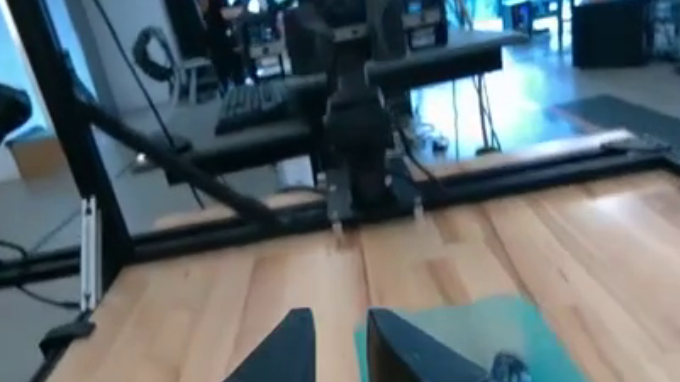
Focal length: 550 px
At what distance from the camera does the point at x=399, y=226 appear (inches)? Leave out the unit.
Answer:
28.7
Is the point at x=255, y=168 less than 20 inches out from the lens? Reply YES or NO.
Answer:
NO
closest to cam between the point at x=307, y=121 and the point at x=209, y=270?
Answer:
point at x=209, y=270
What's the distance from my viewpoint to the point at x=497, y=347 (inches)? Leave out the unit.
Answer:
16.0
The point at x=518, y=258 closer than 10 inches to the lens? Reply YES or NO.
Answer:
NO
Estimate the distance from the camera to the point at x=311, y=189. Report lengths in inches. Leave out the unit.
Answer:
35.7
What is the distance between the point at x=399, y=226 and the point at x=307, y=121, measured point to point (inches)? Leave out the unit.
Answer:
17.8
